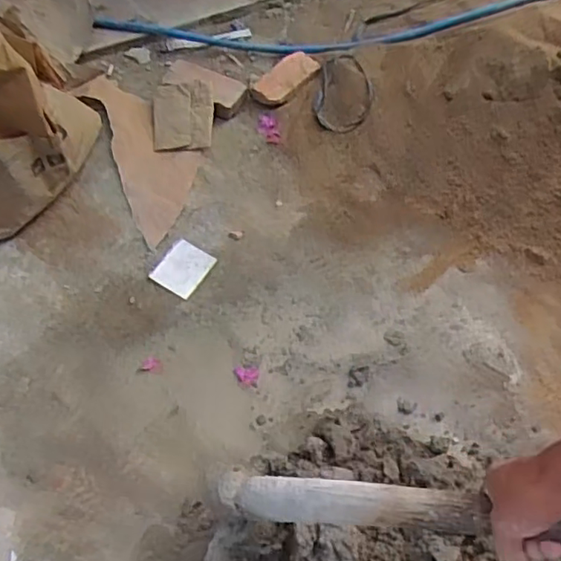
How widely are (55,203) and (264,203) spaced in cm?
40.6

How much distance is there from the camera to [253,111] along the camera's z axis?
129.9cm

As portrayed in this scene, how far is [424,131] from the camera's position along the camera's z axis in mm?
1247

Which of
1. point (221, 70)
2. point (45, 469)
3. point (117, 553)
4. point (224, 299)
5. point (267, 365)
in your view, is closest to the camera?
point (117, 553)

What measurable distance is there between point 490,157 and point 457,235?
17.3 cm

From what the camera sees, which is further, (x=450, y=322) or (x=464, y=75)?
(x=464, y=75)

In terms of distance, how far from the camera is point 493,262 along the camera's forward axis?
3.716 feet

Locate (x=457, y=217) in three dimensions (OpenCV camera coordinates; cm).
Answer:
(35.3, -12.6, 119.3)

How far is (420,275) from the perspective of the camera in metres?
1.129

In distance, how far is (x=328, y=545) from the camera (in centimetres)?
69.1

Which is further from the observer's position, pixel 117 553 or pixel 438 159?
pixel 438 159

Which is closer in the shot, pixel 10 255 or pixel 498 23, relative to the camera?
pixel 10 255

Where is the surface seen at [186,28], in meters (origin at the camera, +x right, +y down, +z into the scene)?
(-0.217, -0.585, 1.389)

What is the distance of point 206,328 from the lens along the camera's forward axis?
1.062m

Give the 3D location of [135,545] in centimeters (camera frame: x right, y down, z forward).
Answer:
(-19.8, 36.2, 81.6)

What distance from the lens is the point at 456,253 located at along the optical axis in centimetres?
115.5

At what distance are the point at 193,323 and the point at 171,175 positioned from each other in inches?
13.05

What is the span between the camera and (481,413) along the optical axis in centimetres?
91.3

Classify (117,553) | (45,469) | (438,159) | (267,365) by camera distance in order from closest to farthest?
1. (117,553)
2. (45,469)
3. (267,365)
4. (438,159)

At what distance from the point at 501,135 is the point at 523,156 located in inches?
2.43

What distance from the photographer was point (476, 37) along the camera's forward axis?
1259 mm

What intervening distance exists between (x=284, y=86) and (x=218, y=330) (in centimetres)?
58.5

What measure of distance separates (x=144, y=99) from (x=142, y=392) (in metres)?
0.651
